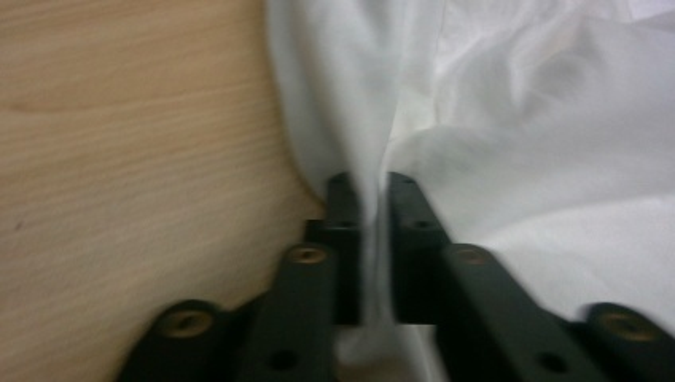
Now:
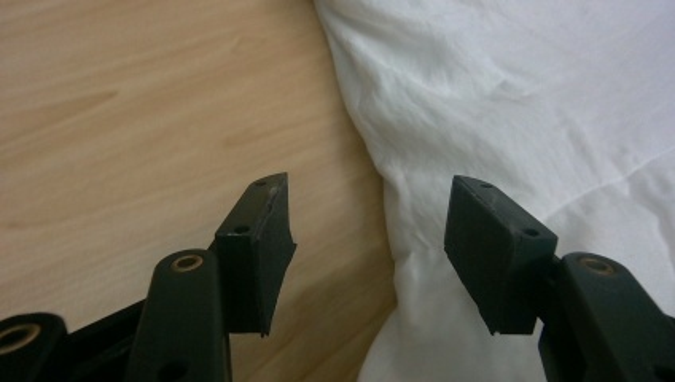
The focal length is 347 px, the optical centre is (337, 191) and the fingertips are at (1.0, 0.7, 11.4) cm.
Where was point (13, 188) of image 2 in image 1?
[19, 64]
